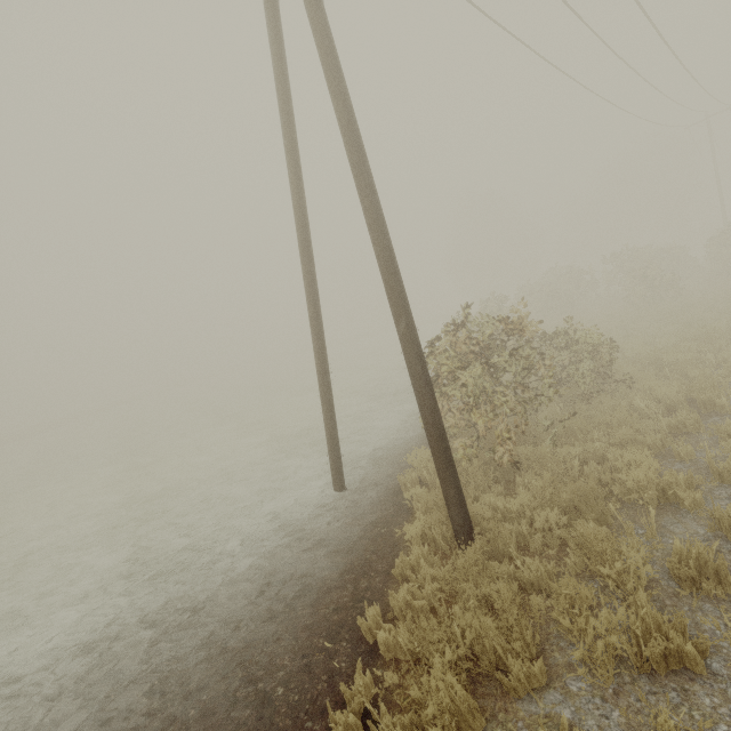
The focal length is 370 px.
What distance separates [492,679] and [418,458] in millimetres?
4293

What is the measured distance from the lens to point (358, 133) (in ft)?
15.5

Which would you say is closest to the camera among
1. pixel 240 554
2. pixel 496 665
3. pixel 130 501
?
pixel 496 665

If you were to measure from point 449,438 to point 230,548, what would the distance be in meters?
5.29

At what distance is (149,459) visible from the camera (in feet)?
57.9

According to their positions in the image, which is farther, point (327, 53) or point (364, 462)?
point (364, 462)

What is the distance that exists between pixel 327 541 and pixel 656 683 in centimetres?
470

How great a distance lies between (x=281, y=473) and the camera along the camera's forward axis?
10.7m

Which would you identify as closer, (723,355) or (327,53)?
(327,53)

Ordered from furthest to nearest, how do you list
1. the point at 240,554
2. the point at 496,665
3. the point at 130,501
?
1. the point at 130,501
2. the point at 240,554
3. the point at 496,665

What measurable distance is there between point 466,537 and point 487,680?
1.79 metres

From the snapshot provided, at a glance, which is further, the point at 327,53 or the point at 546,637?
the point at 327,53

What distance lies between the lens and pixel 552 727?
2.86 meters

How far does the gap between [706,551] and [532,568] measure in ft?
5.48

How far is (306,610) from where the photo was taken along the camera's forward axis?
16.4 ft

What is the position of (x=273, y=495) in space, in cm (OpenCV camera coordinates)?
(-234, 329, 929)

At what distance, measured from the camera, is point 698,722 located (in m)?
2.56

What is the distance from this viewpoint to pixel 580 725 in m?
2.80

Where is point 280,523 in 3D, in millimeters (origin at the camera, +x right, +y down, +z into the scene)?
(-1787, 3322, 7676)

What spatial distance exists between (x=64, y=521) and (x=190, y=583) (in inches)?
339

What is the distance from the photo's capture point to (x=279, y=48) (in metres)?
5.48

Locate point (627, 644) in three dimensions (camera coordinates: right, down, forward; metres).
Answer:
(2.15, 2.29, 3.00)
